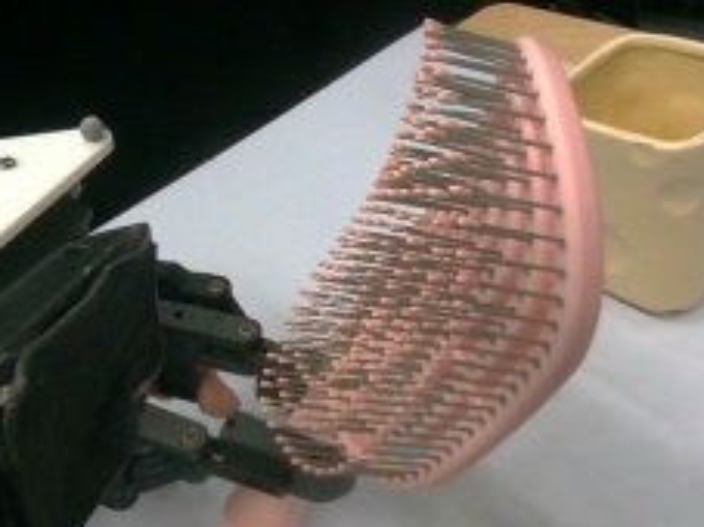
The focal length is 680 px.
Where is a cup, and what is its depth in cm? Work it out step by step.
Pixel: (671, 91)
Endpoints: (640, 306), (679, 39)
Size in the image = √((679 - 640)² + (306 - 39)²) = 270 px
Actual size ≈ 13.0 cm
Depth = focal length · actual size / size in the image = 680 · 13.0 / 270 = 32.7 cm
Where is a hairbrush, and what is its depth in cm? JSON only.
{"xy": [445, 317], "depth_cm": 13.0}
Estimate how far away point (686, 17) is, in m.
1.630
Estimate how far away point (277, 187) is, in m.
0.500
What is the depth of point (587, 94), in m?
0.334
